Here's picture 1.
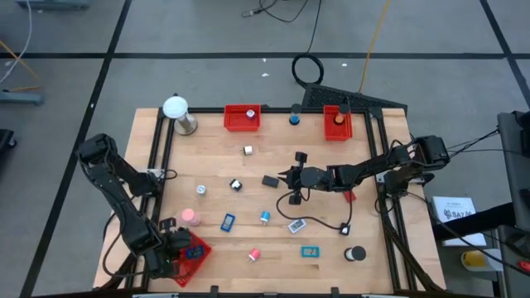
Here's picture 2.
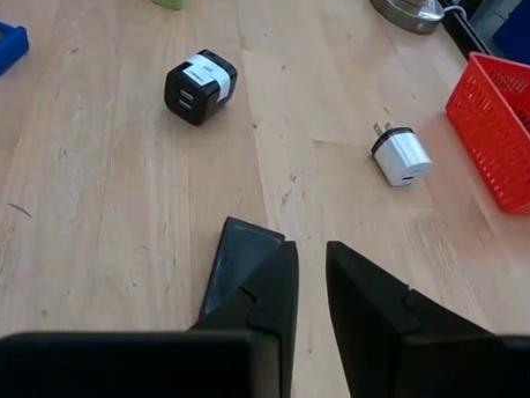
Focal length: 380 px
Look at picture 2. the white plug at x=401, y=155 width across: 33 millimeters
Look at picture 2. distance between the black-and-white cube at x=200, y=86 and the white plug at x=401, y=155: 148 millimeters
